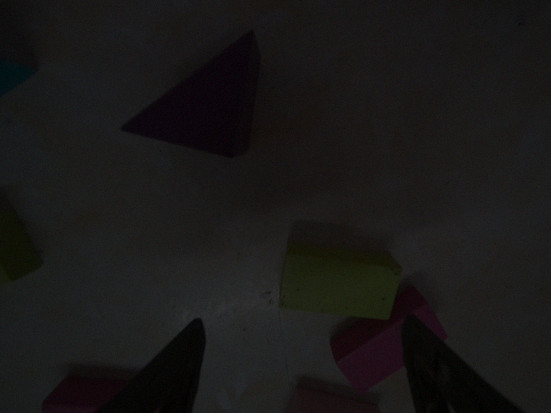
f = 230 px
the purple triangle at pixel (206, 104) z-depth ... 8.8 cm
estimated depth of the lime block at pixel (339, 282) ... 11.7 cm
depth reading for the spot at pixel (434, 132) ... 11.4 cm
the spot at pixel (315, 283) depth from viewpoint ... 11.7 cm
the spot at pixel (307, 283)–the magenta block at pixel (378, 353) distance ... 6.1 cm
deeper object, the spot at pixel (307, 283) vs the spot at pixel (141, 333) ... the spot at pixel (141, 333)
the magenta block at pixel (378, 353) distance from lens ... 12.8 cm
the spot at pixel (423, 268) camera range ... 13.2 cm
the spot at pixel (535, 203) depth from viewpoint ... 12.2 cm
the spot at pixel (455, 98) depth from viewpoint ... 11.0 cm
